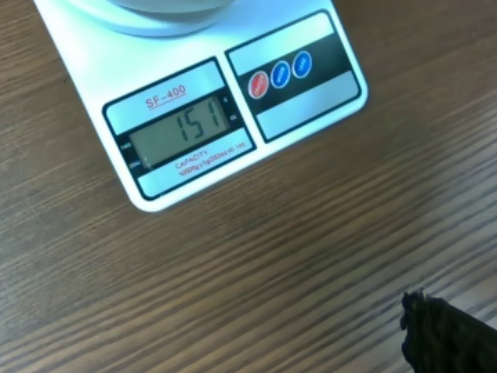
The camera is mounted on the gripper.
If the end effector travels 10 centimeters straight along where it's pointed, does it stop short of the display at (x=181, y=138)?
Yes.

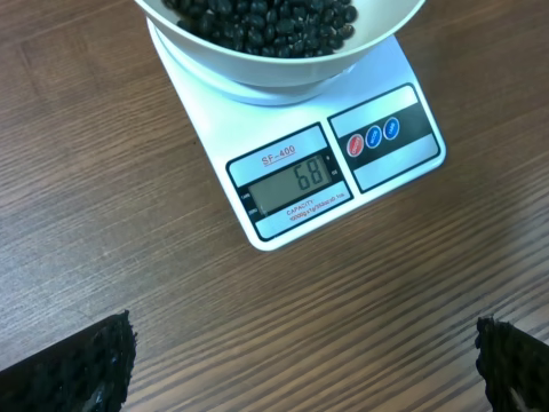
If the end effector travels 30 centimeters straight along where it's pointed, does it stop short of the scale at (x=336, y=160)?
No.

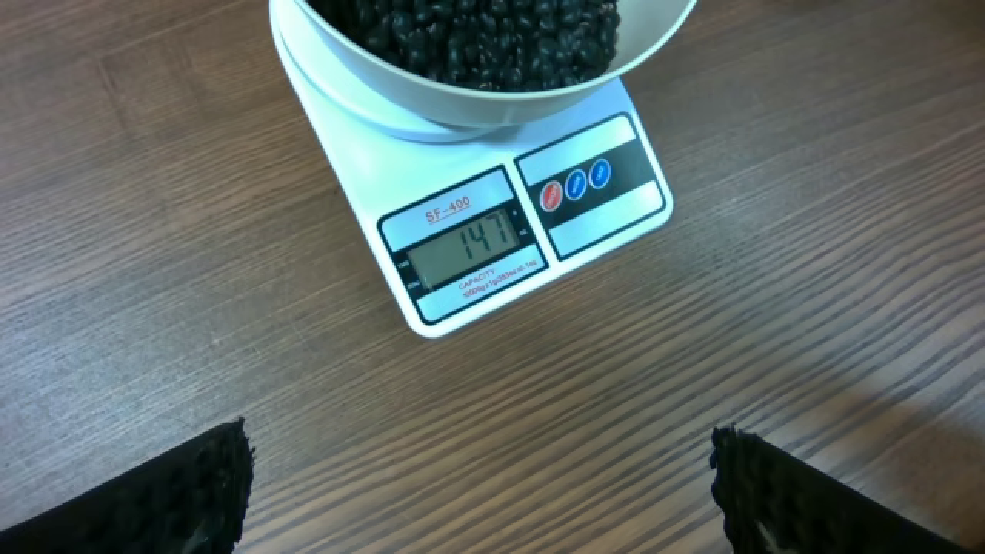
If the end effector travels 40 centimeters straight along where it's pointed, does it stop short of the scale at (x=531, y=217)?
No.

